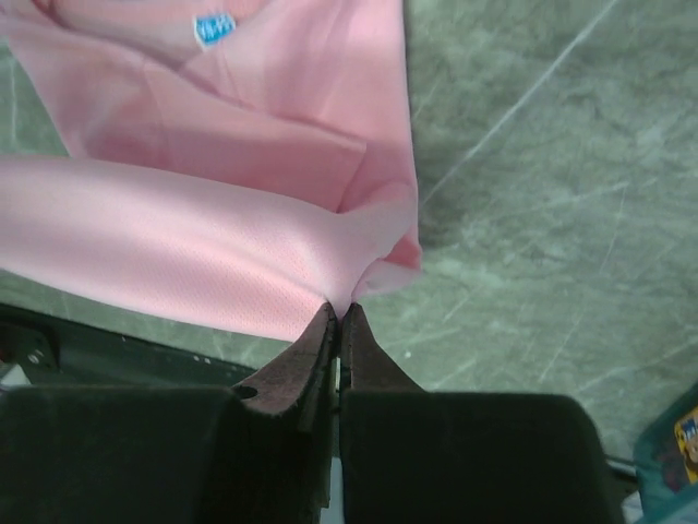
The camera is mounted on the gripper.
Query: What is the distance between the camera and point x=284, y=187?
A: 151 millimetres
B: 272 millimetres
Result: B
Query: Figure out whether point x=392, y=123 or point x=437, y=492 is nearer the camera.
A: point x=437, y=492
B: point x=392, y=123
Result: A
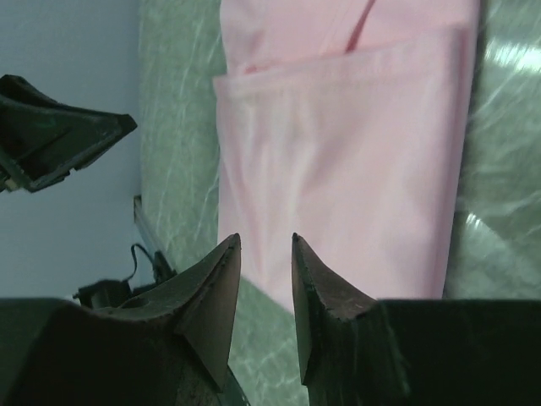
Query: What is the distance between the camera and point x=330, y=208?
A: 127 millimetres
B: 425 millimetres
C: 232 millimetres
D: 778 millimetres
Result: C
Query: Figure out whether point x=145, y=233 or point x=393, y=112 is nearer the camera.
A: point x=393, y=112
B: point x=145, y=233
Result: A
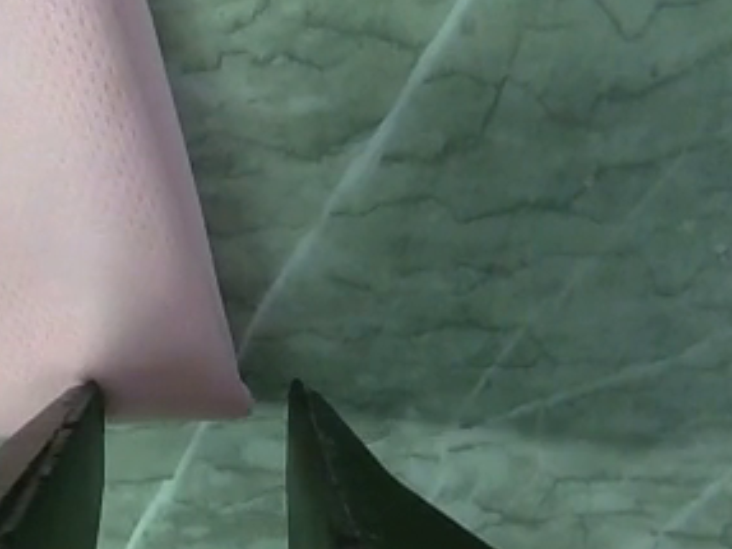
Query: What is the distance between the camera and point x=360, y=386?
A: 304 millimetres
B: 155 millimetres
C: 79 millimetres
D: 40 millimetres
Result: B
